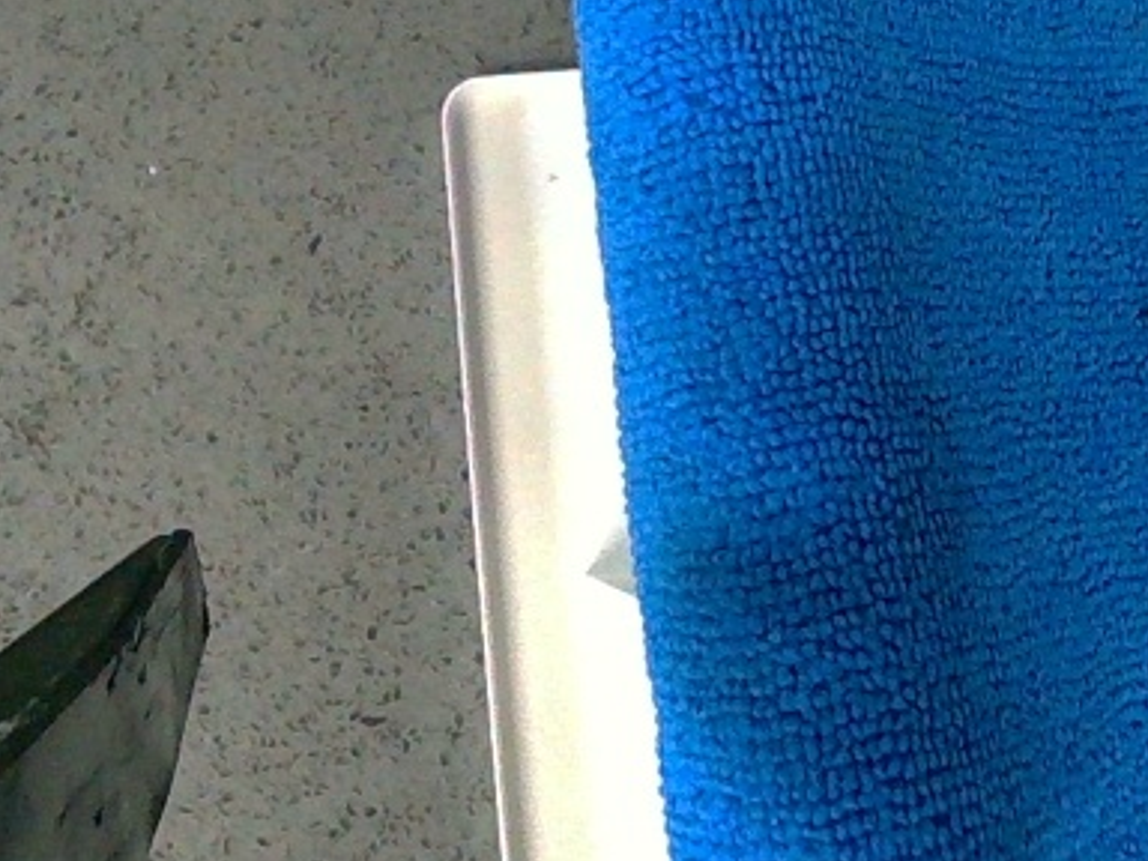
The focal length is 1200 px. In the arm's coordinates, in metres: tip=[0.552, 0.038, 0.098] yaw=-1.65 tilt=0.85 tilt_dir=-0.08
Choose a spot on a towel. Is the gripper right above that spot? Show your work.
Towel: pixel (937, 390)
Going straight down, the gripper lands at: (651, 610)
Offset right in the image ≈ 0.031 m
Offset up in the image ≈ 0.025 m
Image right, in the arm's axes = (cos(yaw), sin(yaw)) = (cos(-1.65), sin(-1.65)) = (-0.079, -0.997)
Image up, in the arm's axes = (-sin(yaw), cos(yaw)) = (0.997, -0.079)
Move = offset right × image right + offset up × image up = 0.031 × (-0.079, -0.997) + 0.025 × (0.997, -0.079) = (0.022, -0.033) m
Goal = tip + move = (0.552, 0.038) + (0.022, -0.033) = (0.574, 0.005) m
Length of the move = √(0.022² + (-0.033)²) = 0.040 m
Lined up (within 0.02 m)? 0.040 ≥ 0.02, so no
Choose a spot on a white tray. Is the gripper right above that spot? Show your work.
White tray: pixel (572, 713)
Going straight down, the gripper lands at: (651, 610)
Offset right in the image ≈ -0.004 m
Offset up in the image ≈ -0.007 m
Image right, in the arm's axes = (cos(yaw), sin(yaw)) = (cos(-1.65), sin(-1.65)) = (-0.079, -0.997)
Image up, in the arm's axes = (-sin(yaw), cos(yaw)) = (0.997, -0.079)
Move = offset right × image right + offset up × image up = -0.004 × (-0.079, -0.997) + (-0.007) × (0.997, -0.079) = (-0.007, 0.005) m
Goal = tip + move = (0.552, 0.038) + (-0.007, 0.005) = (0.545, 0.043) m
Length of the move = √((-0.007)² + 0.005²) = 0.009 m
Lined up (within 0.02 m)? 0.009 < 0.02, so yes
